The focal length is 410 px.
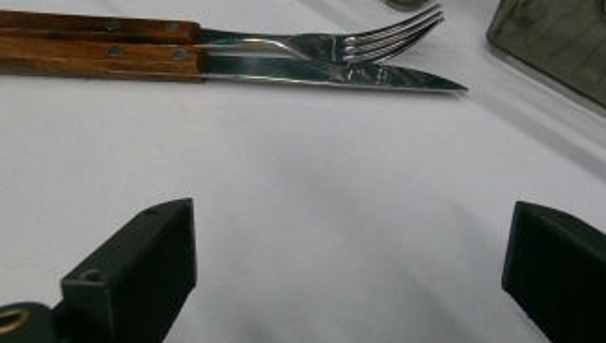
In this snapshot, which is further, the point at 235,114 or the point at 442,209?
the point at 235,114

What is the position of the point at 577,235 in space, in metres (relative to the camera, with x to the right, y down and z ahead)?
(0.052, 0.012, 0.075)

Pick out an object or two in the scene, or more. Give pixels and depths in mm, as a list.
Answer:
- knife (222, 62): 171 mm
- fork (222, 32): 182 mm

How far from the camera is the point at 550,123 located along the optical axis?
0.156 metres

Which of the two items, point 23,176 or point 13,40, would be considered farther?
point 13,40

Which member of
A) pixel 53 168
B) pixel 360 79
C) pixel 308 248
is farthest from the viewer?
pixel 360 79

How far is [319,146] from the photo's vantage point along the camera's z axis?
0.150 metres

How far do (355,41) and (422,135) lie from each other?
56 mm

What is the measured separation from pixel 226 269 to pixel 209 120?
2.49 inches

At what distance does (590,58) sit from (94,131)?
189mm

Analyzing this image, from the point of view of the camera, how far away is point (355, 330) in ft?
0.362

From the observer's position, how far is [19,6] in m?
0.207

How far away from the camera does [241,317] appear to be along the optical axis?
0.113 metres

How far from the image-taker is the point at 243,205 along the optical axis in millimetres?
135

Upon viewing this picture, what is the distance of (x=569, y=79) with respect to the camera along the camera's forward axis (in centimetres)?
16.1

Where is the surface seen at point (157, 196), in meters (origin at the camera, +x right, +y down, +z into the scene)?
(-0.049, 0.009, 0.138)

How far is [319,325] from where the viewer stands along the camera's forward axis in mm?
111

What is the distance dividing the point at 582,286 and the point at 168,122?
0.462ft
